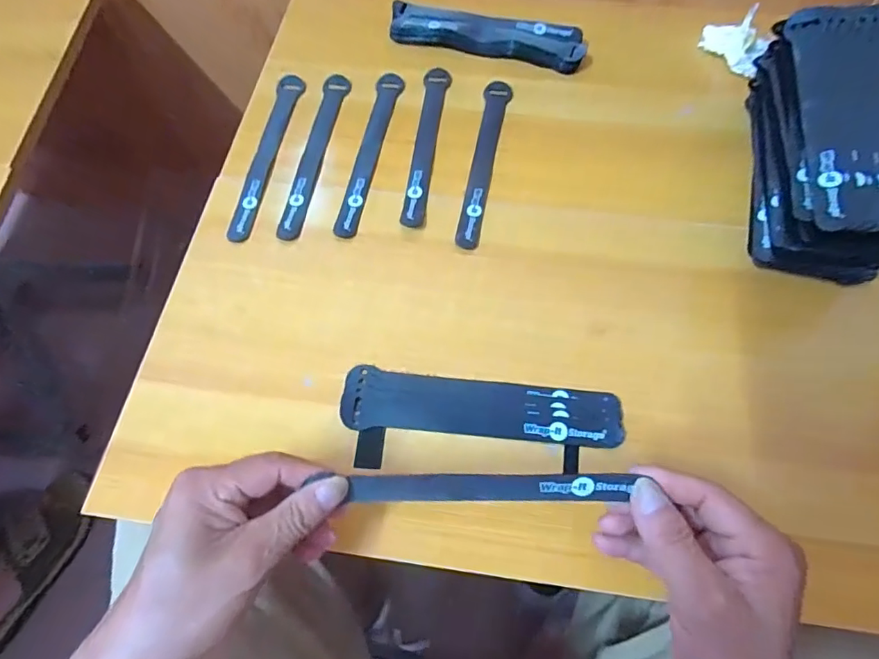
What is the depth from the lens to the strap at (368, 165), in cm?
47.2
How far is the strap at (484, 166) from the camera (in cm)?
46.3
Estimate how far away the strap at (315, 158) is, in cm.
47.2
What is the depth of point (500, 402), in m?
0.36
